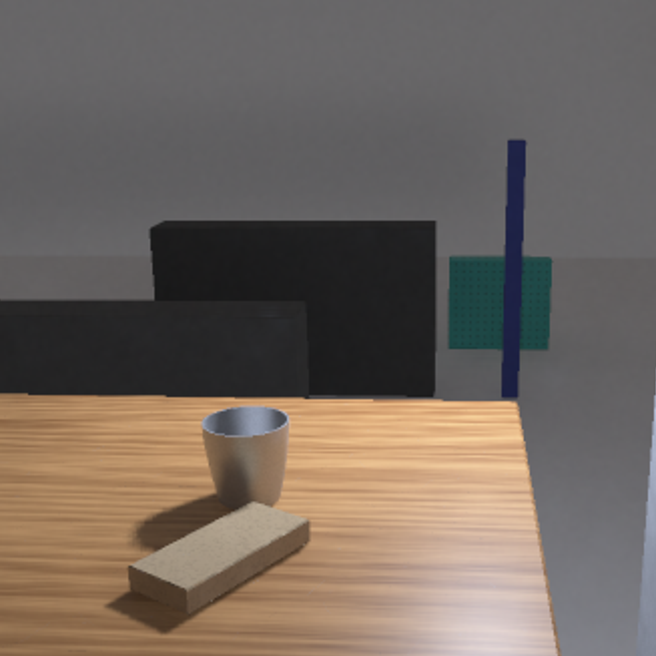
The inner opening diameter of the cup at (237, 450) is 47 mm.
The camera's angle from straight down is 75 deg.
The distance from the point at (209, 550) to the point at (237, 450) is 70 mm.
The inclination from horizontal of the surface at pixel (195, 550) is 0 deg.
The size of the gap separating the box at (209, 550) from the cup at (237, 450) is 13 mm.
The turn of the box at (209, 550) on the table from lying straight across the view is 51 deg.
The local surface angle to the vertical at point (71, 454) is 90 deg.
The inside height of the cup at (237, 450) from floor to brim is 44 mm.
